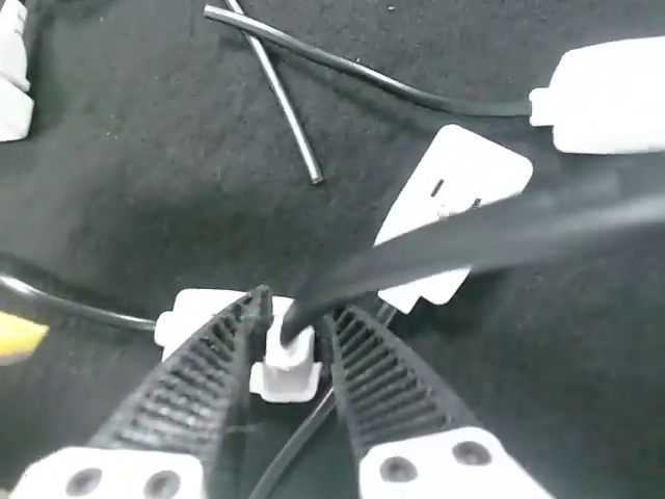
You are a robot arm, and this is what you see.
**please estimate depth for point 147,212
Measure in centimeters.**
18.5 cm

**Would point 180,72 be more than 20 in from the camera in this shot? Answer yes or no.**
No

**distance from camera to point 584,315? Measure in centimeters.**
14.0 cm

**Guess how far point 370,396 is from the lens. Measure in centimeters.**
9.3 cm

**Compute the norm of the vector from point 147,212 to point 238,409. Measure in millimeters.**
118 mm

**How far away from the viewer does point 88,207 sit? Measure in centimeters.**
19.2 cm

